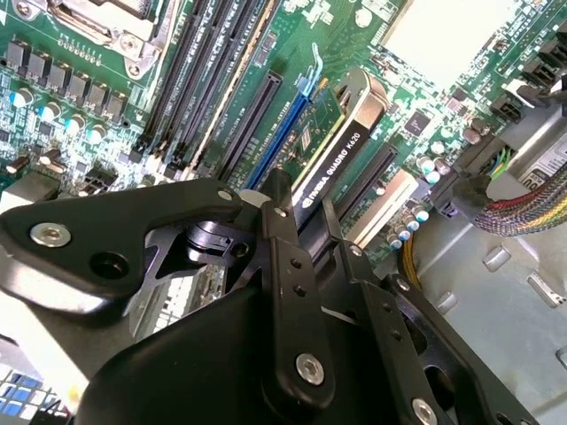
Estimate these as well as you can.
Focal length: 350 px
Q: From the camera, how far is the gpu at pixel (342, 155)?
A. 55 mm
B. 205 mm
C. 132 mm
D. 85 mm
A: C. 132 mm
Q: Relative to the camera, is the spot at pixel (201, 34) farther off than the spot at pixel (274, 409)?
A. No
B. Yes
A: B. Yes
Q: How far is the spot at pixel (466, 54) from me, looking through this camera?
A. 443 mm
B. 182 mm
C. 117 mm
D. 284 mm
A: B. 182 mm
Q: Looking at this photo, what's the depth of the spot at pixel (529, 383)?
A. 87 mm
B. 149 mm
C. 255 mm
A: B. 149 mm
